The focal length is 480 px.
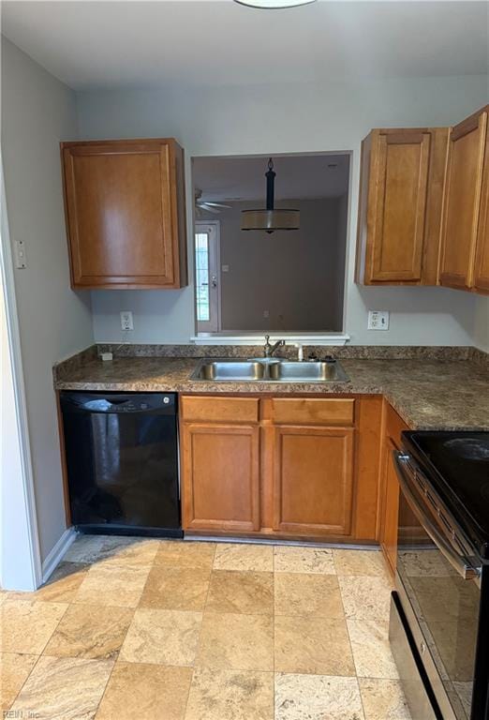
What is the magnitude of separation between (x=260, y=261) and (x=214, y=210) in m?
1.49

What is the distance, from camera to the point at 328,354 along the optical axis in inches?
114

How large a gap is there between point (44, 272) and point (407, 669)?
2.23 metres

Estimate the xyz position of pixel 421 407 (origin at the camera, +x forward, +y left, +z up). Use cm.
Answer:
(199, -73, -20)

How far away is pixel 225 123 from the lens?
8.89 feet

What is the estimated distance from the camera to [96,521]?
103 inches

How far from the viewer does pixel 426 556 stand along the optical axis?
4.84 feet

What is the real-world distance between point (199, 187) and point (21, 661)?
215 inches

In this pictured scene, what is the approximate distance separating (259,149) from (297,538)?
84.7 inches

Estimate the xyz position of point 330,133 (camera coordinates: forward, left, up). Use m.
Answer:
(2.67, -0.48, 1.25)

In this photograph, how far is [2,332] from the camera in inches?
78.4

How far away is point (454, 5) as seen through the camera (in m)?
1.79

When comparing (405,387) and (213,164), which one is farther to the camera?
(213,164)

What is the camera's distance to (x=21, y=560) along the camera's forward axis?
7.25 ft

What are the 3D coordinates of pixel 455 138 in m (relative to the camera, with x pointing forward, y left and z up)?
(2.31, -1.01, 1.06)

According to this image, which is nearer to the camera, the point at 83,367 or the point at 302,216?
the point at 83,367

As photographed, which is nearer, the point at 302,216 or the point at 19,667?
the point at 19,667

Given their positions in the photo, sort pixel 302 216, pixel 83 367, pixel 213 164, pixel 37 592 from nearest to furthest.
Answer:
pixel 37 592, pixel 83 367, pixel 213 164, pixel 302 216

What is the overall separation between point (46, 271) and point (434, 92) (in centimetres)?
223

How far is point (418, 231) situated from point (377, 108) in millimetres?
750

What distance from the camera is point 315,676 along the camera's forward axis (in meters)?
1.77

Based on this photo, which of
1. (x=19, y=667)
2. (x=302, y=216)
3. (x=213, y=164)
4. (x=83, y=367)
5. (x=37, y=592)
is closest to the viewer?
(x=19, y=667)

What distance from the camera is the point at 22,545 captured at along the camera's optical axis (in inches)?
86.4
